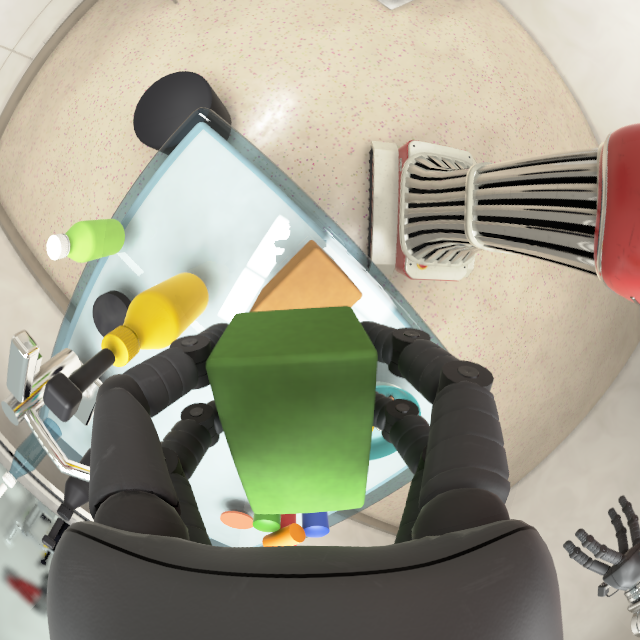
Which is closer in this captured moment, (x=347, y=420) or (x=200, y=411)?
(x=347, y=420)

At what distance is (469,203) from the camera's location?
0.546 meters

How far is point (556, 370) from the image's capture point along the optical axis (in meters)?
1.530

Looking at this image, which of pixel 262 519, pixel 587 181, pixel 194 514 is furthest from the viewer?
pixel 262 519

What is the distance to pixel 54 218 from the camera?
984mm

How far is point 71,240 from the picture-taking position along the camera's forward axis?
23.6cm

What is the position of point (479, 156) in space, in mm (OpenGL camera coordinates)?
(772, 792, -1050)

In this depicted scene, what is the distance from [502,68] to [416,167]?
1101mm

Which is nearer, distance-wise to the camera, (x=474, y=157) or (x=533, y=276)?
(x=474, y=157)

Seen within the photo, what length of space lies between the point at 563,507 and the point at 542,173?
9.331ft

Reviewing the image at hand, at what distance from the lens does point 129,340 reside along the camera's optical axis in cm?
20.7

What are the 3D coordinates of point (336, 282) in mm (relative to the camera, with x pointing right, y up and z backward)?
(15, 34, -254)

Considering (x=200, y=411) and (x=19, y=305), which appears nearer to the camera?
(x=200, y=411)

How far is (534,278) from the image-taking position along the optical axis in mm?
1279

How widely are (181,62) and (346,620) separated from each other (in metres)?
1.606

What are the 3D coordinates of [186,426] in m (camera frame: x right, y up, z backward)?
(-0.057, -0.045, -0.104)

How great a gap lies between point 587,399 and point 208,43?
3.777 m

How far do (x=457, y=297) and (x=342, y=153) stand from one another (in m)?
0.870

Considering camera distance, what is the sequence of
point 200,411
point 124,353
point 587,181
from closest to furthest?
point 200,411 < point 124,353 < point 587,181

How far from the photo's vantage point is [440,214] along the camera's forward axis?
699 millimetres

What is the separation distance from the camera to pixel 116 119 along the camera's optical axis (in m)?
0.866

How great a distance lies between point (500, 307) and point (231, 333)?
5.228 feet

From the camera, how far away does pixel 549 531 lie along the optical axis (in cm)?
136.3
